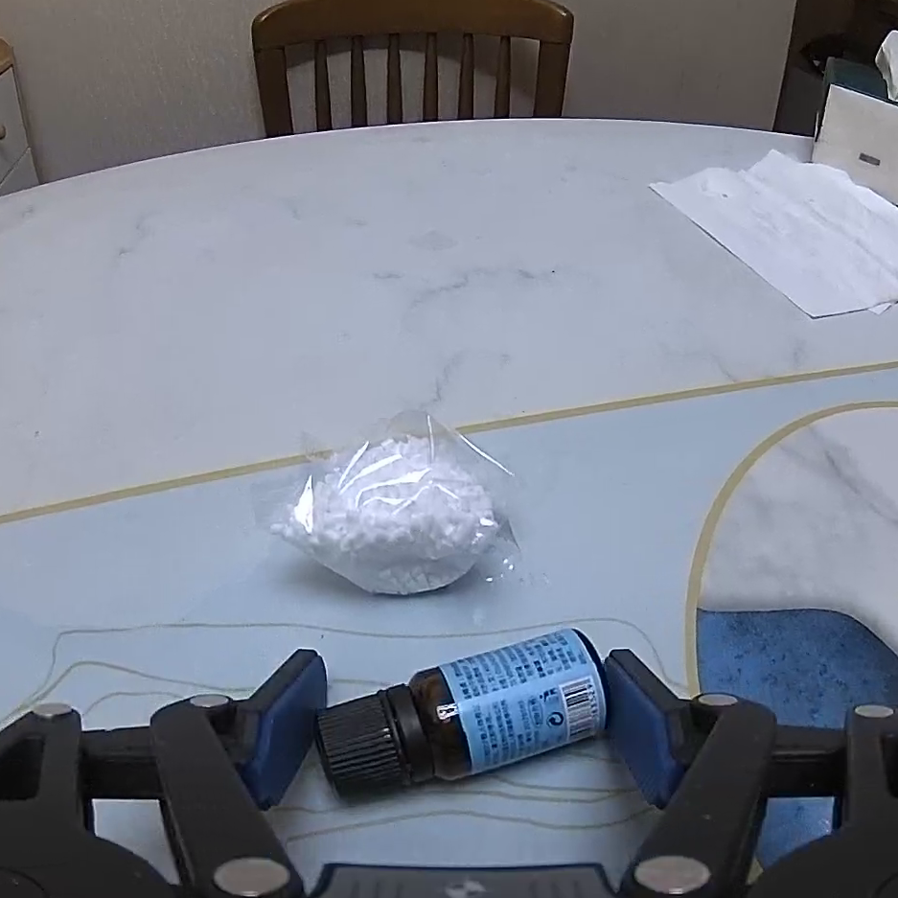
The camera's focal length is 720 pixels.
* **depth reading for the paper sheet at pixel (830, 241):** 0.346 m
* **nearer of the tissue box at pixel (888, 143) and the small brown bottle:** The small brown bottle
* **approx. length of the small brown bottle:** 0.058 m
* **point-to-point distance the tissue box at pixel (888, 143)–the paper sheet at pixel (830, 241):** 0.133 m
